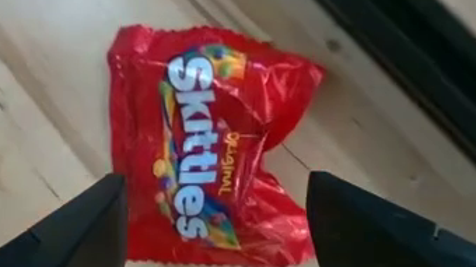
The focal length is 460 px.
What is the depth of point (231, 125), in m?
0.13
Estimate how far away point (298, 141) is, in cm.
14.5
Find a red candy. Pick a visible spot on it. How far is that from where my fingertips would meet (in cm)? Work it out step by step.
Where the fingertips would meet: pixel (225, 190), depth ≈ 10.9 cm
Red candy: pixel (210, 92), depth ≈ 13.6 cm
Forward = object depth − fingertip depth = 13.6 − 10.9 = 2.7 cm
Right of the fingertips ≈ -0.2 cm
Down from the fingertips ≈ -2.5 cm
Straight-line distance = √(forward² + right² + down²) = √(2.7² + (-0.2)² + (-2.5)²) = 3.7 cm
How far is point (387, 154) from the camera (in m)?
0.14
